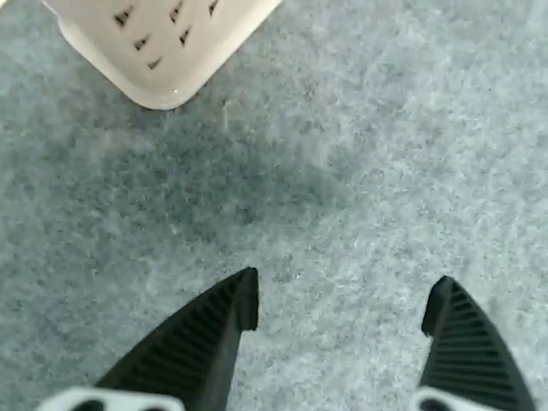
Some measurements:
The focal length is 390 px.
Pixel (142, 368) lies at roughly 8.1 centimeters from the camera.
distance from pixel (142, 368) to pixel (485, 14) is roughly 20.4 centimeters
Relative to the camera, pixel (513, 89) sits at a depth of 18.1 centimeters.
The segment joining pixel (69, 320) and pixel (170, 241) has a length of 5.2 centimeters.
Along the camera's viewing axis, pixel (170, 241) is 16.6 centimeters out.
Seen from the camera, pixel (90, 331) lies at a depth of 16.1 centimeters.
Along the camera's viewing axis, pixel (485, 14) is 18.3 centimeters out.
